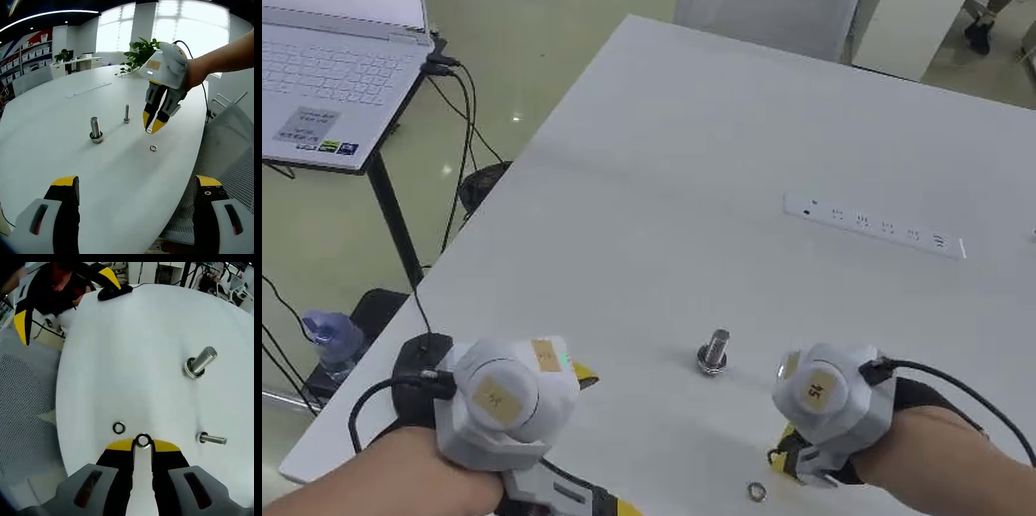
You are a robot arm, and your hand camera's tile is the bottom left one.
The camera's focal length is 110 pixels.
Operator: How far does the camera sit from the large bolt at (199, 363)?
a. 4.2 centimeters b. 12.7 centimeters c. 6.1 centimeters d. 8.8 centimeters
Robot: b. 12.7 centimeters
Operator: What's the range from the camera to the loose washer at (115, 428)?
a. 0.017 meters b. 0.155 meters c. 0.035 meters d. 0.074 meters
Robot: b. 0.155 meters
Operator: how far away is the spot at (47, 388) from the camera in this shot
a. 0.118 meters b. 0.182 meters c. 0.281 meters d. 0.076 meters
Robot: b. 0.182 meters
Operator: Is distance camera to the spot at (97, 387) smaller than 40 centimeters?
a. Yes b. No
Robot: a. Yes
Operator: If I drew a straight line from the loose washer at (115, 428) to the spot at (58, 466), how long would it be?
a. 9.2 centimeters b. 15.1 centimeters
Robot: b. 15.1 centimeters
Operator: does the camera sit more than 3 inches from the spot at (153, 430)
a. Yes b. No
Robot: a. Yes
